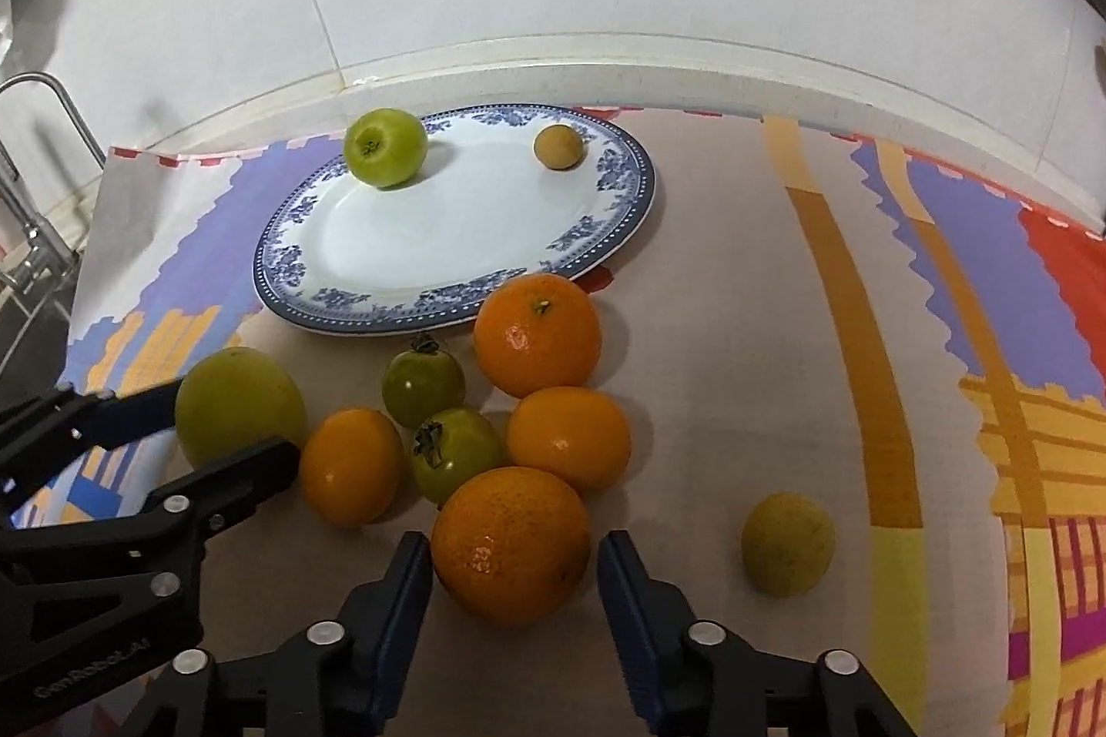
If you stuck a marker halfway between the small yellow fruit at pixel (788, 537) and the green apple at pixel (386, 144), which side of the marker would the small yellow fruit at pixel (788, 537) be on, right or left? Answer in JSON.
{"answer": "right"}
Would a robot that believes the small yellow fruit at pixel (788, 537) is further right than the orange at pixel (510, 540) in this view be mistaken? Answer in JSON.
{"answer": "no"}
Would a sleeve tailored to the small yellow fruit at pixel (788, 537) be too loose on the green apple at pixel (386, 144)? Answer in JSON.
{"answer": "no"}
